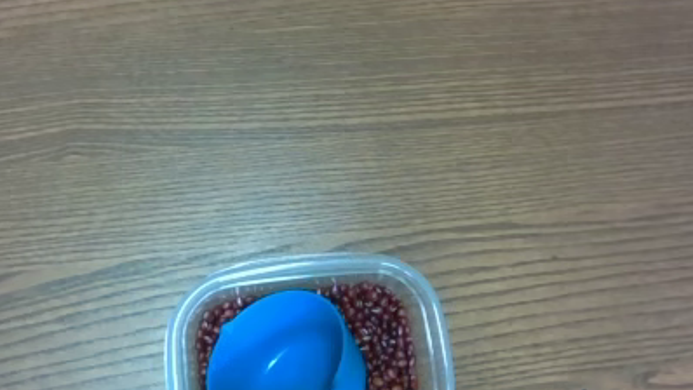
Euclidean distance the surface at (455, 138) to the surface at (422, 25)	9.8 centimeters
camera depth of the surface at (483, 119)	45.4 centimeters
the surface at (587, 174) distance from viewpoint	45.4 centimeters
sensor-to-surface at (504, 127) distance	45.5 centimeters
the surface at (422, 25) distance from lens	47.0 centimeters
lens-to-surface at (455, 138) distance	44.6 centimeters
